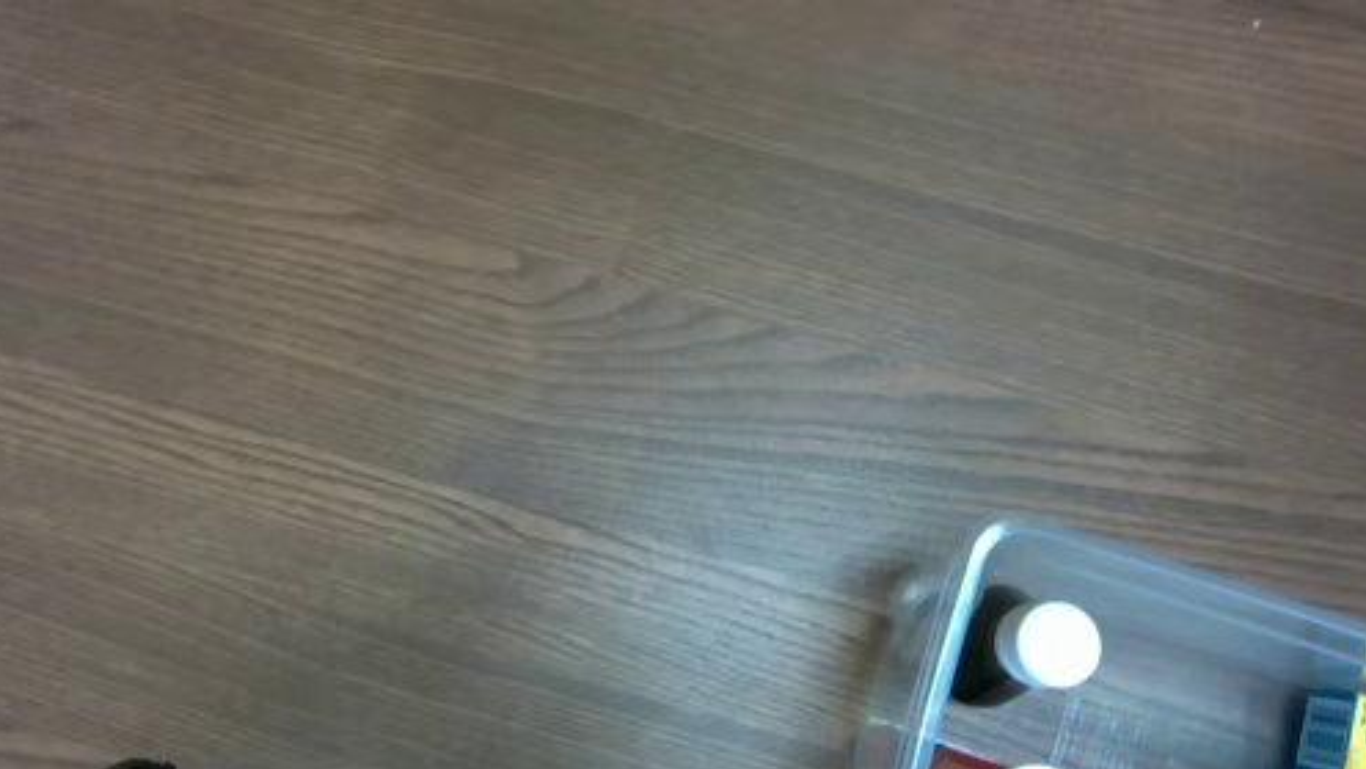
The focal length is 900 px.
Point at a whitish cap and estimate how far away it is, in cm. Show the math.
Location: (1050, 638)
Edges: (995, 644), (1100, 644)
Apparent size = 1100 - 995 = 105 px
True size ~ 3.9 cm
Depth = focal length * true size / apparent size = 900 * 3.9 / 105 = 33.4 cm
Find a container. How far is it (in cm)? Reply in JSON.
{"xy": [1171, 729], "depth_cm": 42.3}
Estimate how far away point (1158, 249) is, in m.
0.460
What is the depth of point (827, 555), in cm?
43.1
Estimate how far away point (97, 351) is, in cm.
43.4
